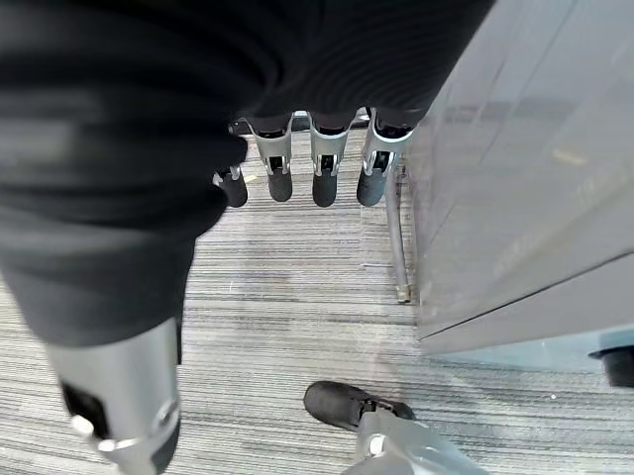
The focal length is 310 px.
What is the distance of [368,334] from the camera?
55.8 cm

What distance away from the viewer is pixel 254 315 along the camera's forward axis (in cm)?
60.7

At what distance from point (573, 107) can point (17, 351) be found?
40.55 inches

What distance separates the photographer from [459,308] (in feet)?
1.139

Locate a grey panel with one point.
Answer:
(525,199)

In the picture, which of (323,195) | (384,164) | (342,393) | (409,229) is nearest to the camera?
(384,164)

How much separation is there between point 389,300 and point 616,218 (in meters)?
0.450

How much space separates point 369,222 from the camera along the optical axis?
618 mm

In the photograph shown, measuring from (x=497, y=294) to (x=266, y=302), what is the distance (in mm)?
430

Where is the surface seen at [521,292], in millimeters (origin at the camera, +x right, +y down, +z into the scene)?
(145, 26, 207)

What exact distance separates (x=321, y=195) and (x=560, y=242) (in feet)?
0.429

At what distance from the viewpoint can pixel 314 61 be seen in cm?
6.9

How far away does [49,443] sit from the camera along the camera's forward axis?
636 millimetres

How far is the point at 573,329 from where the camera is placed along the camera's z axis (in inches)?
6.49

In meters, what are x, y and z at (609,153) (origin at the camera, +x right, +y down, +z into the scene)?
(0.127, -0.041, 0.128)

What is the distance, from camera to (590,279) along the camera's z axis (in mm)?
146

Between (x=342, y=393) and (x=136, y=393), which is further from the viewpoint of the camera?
(x=342, y=393)

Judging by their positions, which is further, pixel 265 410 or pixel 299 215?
pixel 299 215
